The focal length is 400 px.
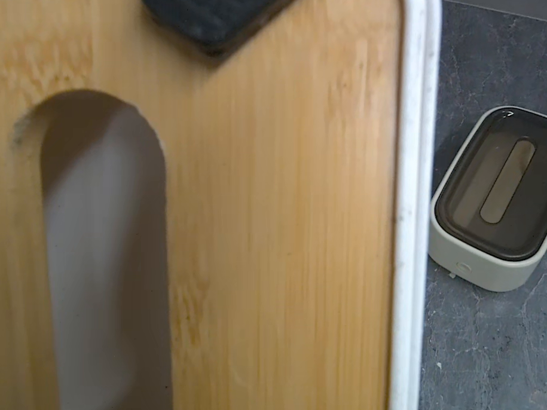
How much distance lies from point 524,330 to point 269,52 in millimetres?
453

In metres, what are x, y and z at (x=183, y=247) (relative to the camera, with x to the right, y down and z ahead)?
(-0.017, 0.007, 0.077)

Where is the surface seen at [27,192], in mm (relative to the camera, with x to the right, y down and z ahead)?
(-48, -2, 81)

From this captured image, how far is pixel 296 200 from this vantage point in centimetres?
7.5

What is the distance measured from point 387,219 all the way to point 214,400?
0.156ft

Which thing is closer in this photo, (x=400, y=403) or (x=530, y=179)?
(x=400, y=403)

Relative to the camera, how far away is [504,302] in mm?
424

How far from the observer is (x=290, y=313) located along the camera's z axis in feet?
0.253

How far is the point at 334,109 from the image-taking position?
7.0cm

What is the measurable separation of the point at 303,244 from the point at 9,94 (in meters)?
0.060

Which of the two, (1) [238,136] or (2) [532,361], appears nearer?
(1) [238,136]

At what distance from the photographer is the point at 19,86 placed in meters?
0.076

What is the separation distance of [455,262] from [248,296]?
40.3 cm

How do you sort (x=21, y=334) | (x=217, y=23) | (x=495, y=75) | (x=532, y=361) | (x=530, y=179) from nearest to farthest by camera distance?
(x=217, y=23) < (x=21, y=334) < (x=532, y=361) < (x=530, y=179) < (x=495, y=75)

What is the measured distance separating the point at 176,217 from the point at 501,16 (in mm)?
778

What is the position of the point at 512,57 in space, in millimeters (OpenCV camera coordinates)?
(374, -215, 613)

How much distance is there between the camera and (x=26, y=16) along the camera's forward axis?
0.074 m

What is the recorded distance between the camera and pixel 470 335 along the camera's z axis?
41.3 cm

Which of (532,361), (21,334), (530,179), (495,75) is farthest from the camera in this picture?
(495,75)

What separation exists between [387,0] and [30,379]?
0.316ft

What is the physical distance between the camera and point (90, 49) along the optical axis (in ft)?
0.238

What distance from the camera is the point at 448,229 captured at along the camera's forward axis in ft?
1.335

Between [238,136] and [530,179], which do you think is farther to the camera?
[530,179]
